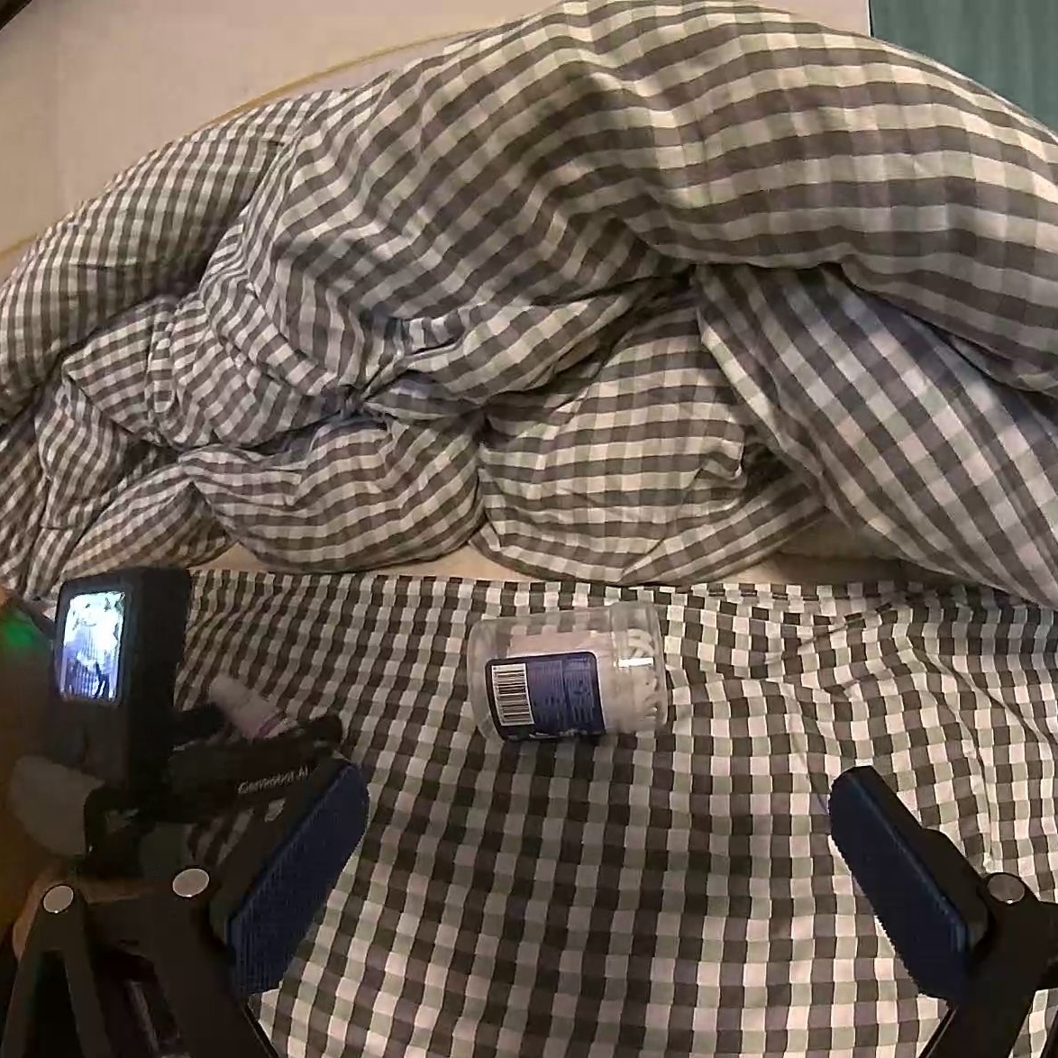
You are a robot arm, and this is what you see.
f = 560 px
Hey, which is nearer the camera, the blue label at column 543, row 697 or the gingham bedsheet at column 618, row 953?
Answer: gingham bedsheet
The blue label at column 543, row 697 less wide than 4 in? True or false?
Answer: True
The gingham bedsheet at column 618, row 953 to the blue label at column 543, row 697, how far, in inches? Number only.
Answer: 4.6
